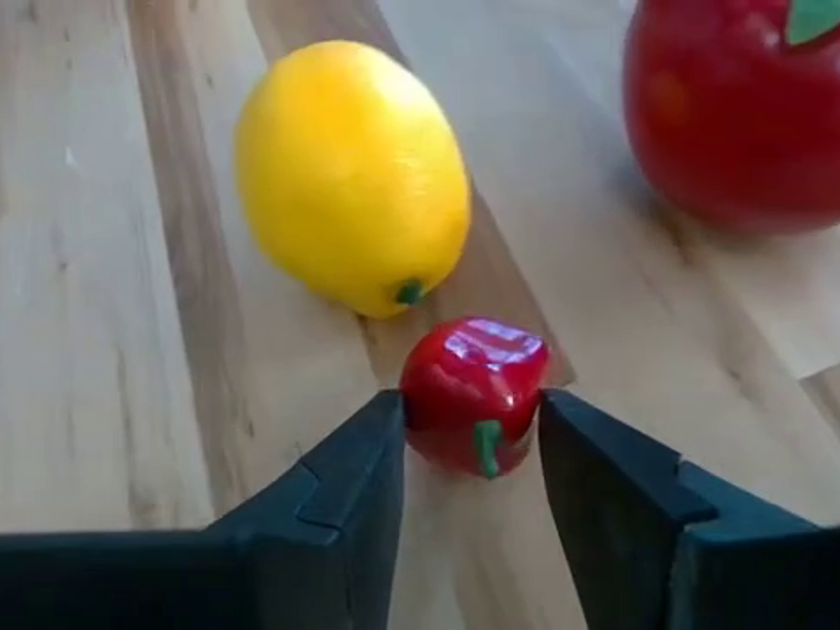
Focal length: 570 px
[request] How far away does the tiny red berry sit from the point where this was shot?
A) 16.3 cm
B) 10.5 cm
[reply] B)
[request] Give me the depth of the yellow lemon.
A) 6.1 cm
B) 11.4 cm
[reply] B)
[request] To pick up the yellow lemon, how wide is it across?
A) 5.9 cm
B) 4.0 cm
[reply] A)
[request] the depth at the red tomato?
A) 10.1 cm
B) 5.6 cm
C) 3.2 cm
[reply] A)
